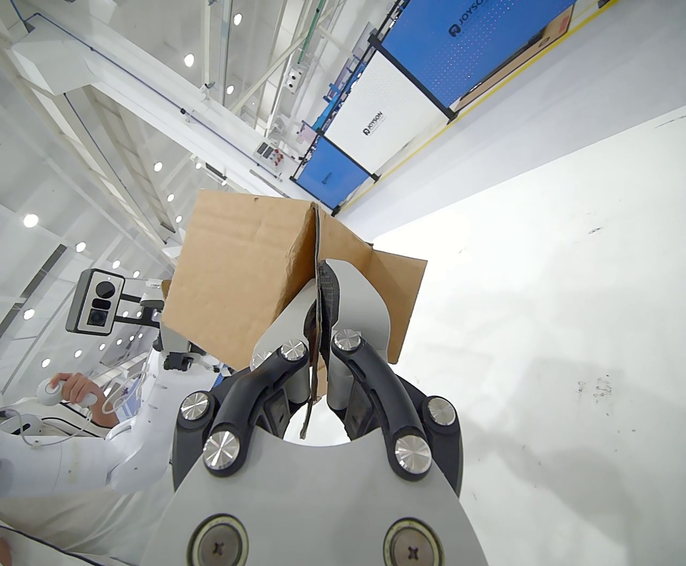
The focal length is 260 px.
[request] Which object lies further away from the lens, the surface at column 366, row 441 or the surface at column 513, row 66?
[reply] the surface at column 513, row 66
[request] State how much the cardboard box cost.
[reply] I can't tell the box's price from a photo.
[request] Next, the distance between the surface at column 338, row 62 and the carton @ column 240, row 267.
[reply] 5.46 meters
[request] Is it the case that the surface at column 53, row 337 lies farther from the camera than the surface at column 517, row 162?
[reply] yes
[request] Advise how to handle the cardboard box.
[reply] Grip gently to avoid crushing it.
[request] The carton @ column 240, row 267 — depth?
[reply] 0.13 meters
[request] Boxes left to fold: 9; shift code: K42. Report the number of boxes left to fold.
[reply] 9 boxes
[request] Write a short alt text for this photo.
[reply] A robotic gripper pinches the edge of an open cardboard box in a bright industrial hall.
